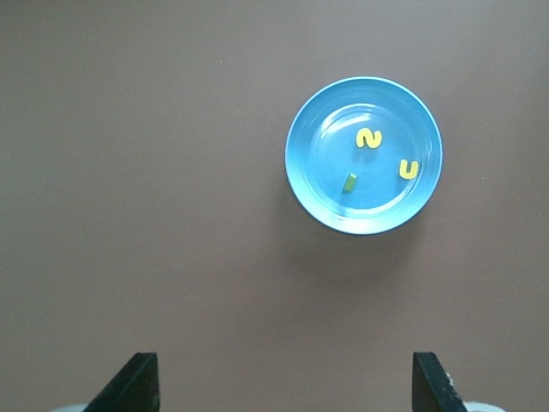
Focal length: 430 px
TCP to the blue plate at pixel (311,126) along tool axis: 39 centimetres
